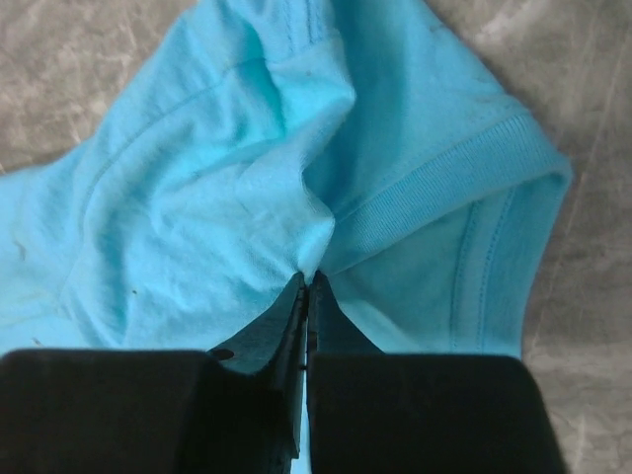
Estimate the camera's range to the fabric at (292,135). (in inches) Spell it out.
Five inches.
